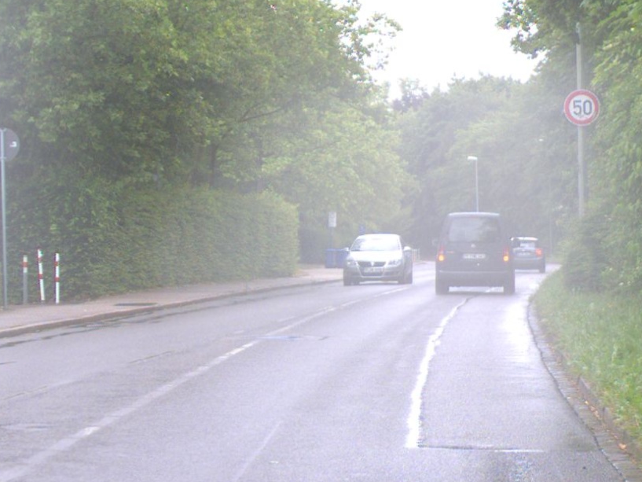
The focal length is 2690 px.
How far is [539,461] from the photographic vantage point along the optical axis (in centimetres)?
1693

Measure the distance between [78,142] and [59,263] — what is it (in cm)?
279

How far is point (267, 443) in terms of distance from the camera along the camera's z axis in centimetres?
1780

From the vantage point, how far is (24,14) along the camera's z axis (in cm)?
5423

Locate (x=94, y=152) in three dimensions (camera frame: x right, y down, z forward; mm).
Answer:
(-4804, -1866, 57231)

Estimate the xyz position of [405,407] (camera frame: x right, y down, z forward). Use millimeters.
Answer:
(656, 1281, 20875)

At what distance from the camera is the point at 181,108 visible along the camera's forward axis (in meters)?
59.8

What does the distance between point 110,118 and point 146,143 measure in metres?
3.68

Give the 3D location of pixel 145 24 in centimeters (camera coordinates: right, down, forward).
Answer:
(-352, -433, 5438)

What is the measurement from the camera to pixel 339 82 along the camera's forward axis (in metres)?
77.8

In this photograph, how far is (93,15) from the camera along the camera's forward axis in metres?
54.1

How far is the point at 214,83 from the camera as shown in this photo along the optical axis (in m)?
63.2

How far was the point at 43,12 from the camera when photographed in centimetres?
5446

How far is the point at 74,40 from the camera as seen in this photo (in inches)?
2119
